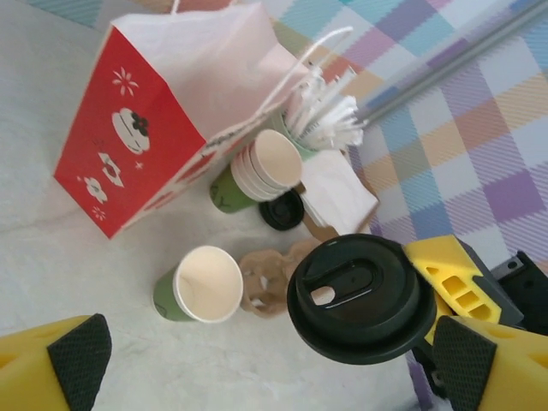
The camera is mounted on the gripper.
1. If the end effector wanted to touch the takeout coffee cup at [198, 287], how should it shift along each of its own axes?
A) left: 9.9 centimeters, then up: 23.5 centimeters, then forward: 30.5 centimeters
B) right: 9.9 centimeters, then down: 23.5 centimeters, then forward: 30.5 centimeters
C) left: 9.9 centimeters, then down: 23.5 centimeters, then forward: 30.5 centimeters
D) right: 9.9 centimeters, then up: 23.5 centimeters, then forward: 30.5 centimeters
C
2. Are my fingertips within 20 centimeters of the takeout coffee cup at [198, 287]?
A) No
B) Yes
A
